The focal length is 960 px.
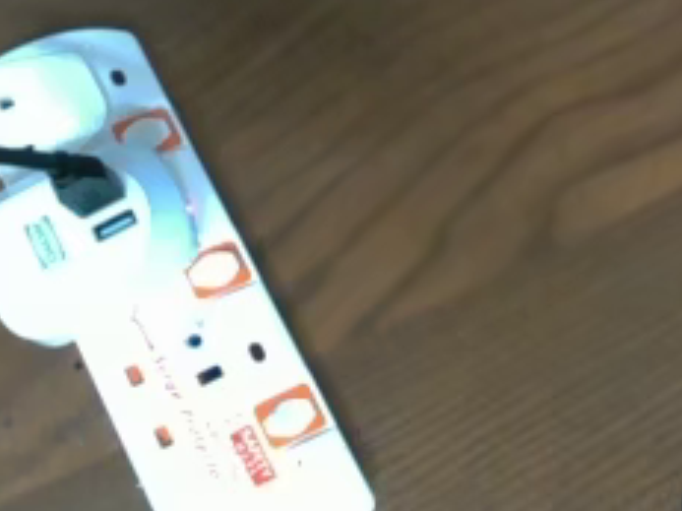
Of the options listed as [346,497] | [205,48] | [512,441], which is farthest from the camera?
[205,48]

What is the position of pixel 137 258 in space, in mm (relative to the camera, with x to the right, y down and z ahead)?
(-62, 1, 285)

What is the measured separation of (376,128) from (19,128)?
0.130 metres

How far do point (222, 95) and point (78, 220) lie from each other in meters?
0.098

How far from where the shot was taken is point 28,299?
28.0 centimetres

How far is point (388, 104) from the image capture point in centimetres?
36.5

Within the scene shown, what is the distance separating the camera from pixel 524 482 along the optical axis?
338 millimetres

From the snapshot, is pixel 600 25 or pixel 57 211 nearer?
pixel 57 211

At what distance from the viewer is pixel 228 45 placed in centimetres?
36.5

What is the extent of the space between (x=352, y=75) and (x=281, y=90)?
0.027m

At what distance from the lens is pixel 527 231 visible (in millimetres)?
359

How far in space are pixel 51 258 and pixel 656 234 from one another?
0.698 ft

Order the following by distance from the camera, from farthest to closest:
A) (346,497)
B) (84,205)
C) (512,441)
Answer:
(512,441), (346,497), (84,205)

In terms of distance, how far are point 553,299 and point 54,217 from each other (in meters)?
0.177

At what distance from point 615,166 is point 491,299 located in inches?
2.65

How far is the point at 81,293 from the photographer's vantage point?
11.10 inches

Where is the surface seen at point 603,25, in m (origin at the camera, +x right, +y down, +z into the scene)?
(0.095, -0.086, 0.380)

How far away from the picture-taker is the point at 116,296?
0.286m

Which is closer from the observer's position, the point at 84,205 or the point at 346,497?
the point at 84,205

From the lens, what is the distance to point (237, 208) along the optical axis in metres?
0.351

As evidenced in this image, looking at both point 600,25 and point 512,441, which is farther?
point 600,25

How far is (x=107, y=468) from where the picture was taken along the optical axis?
32.5 centimetres

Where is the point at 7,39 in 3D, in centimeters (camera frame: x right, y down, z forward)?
(-13.0, -8.5, 35.9)
